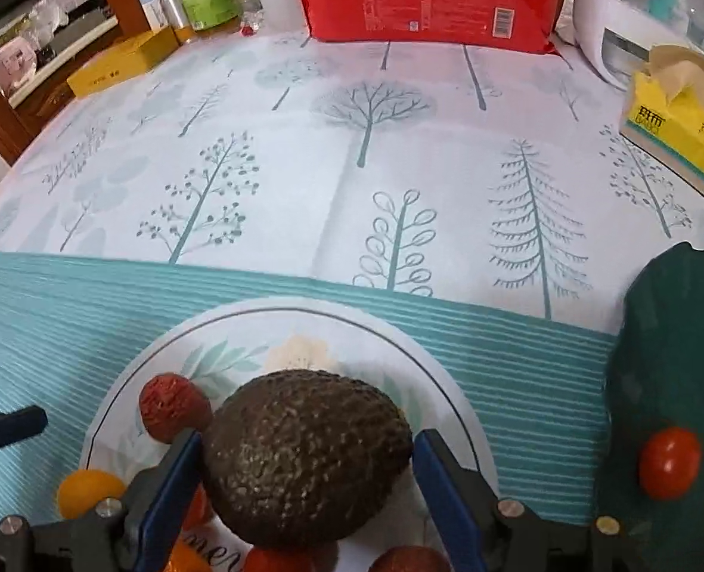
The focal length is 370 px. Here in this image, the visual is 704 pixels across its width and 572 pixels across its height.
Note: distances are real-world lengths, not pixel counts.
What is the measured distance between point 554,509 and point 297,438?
11.5 cm

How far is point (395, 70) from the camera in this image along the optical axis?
0.30 m

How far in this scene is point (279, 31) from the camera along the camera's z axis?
0.41 meters

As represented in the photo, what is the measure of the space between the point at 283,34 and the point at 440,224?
0.38 metres

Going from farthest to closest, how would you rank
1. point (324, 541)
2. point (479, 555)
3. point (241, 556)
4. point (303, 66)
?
point (303, 66) → point (241, 556) → point (324, 541) → point (479, 555)

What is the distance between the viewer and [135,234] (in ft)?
0.71

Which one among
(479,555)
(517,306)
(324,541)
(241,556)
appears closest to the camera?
(479,555)

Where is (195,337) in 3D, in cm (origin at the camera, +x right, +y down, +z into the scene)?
(-7.8, 2.5, 17.0)

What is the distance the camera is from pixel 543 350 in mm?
152

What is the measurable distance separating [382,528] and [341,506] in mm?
46

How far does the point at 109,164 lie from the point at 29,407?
24.4 cm

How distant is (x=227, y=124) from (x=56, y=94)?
4.380ft

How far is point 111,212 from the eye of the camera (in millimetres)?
236

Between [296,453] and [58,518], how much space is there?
16.5cm

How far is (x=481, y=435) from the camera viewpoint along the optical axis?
13.5 cm

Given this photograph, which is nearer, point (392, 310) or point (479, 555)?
point (479, 555)

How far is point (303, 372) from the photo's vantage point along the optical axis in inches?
4.56

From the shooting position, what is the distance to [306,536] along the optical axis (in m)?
0.09

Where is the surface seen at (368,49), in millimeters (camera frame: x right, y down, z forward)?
(25, -256, 334)

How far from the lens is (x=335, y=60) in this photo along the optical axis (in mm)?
323

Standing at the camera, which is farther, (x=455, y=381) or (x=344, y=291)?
(x=344, y=291)

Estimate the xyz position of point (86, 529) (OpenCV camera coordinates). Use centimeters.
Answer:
(-5.7, 5.1, 4.9)

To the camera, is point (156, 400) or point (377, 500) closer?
point (377, 500)
